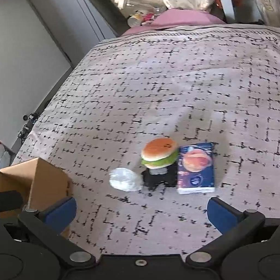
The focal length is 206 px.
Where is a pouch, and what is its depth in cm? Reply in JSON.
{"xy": [126, 179], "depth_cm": 29.4}
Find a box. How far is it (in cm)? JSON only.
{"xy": [36, 179], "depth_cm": 30.4}
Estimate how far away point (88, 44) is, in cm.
143.0
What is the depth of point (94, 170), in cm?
39.0
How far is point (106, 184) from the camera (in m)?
0.354
